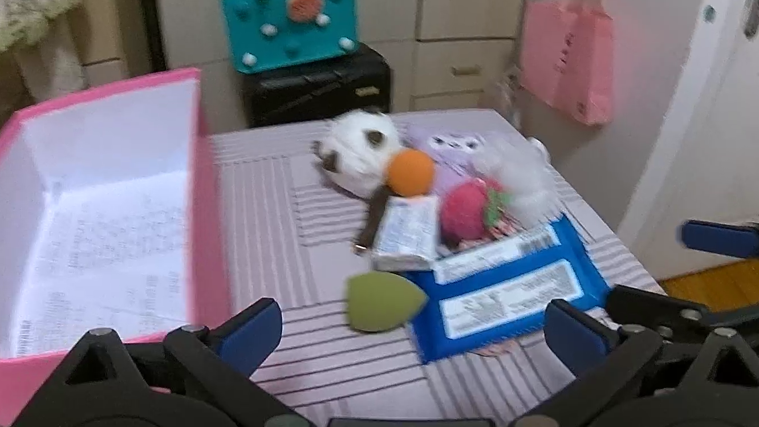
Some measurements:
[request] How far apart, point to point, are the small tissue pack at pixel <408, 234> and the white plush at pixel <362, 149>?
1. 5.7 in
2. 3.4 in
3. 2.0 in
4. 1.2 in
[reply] 2.
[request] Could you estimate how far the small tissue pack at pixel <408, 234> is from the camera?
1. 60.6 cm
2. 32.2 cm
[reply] 2.
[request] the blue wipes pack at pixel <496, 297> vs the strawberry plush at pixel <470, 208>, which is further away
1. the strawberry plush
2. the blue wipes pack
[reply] 1.
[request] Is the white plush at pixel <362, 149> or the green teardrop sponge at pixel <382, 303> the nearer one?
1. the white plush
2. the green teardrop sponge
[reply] 2.
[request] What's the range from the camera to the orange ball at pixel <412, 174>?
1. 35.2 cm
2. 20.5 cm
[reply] 1.
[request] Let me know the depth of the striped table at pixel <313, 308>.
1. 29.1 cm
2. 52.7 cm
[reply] 1.
